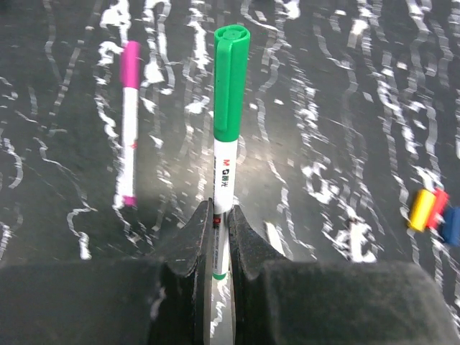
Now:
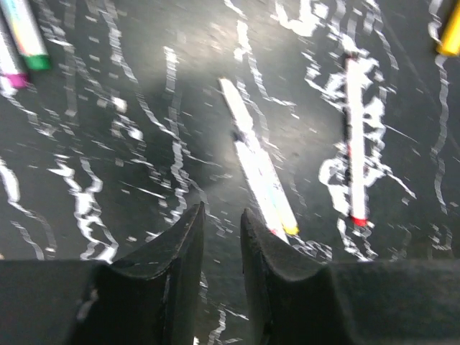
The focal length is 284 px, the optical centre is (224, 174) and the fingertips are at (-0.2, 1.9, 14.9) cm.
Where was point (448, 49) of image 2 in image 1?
[415, 226]
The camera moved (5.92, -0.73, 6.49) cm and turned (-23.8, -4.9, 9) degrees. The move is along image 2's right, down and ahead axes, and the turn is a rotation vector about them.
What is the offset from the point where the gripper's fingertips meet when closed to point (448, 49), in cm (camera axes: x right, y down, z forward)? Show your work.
Same point in image 1: (415, 226)
Lens distortion: small, but the point shifts too little to triangulate reliably
Estimated depth ≈ 19.5 cm
Right of the camera ≈ 15.6 cm
Down from the camera ≈ -8.7 cm
From the fingertips = (right, down, depth) − fingertips = (15.6, -8.7, 19.5) − (-0.2, 1.9, 14.9) = (15.8, -10.6, 4.6) cm
Is that point where the fingertips would close? no
